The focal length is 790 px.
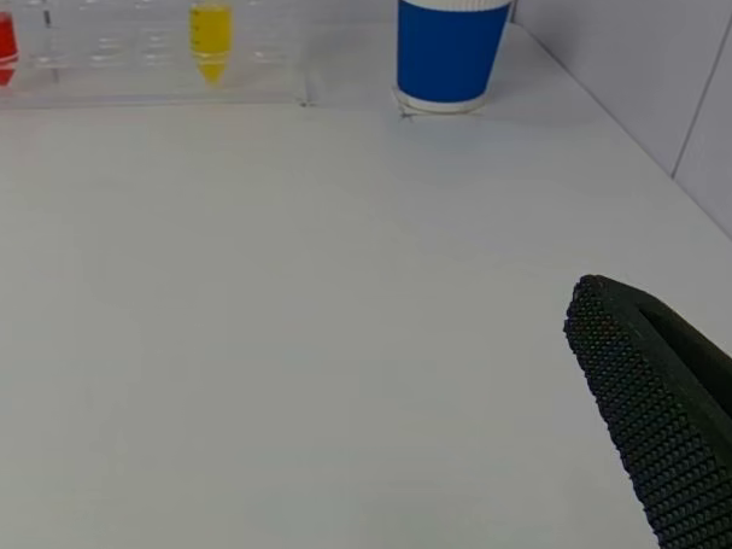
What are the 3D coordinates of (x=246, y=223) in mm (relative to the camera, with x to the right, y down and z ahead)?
(-64, -27, 418)

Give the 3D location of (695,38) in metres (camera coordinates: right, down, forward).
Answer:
(0.171, -0.125, 0.473)

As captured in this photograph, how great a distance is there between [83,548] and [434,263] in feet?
0.734

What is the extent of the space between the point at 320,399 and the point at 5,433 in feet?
0.407

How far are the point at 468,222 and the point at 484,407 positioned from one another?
14.1 cm

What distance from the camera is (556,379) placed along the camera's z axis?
0.339m

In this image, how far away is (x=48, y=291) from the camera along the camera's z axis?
35.4 cm

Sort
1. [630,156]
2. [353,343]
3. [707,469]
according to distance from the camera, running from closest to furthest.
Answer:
1. [707,469]
2. [353,343]
3. [630,156]

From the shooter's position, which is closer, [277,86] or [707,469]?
[707,469]

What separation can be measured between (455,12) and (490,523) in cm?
33.3

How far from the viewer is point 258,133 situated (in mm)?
511

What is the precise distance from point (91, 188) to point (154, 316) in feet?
0.427

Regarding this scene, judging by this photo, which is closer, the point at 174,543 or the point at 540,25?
the point at 174,543

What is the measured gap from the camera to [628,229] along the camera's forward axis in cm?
44.3

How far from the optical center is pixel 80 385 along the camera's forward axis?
1.002 ft

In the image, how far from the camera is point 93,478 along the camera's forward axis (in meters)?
0.266

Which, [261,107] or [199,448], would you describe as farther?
[261,107]

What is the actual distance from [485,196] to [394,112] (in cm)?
11.7

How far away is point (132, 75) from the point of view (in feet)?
1.819

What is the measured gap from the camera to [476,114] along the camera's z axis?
555 millimetres

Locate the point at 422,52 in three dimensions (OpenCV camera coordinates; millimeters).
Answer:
(32, -139, 524)

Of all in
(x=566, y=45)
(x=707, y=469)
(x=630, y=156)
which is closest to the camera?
(x=707, y=469)

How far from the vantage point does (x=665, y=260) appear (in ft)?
1.387
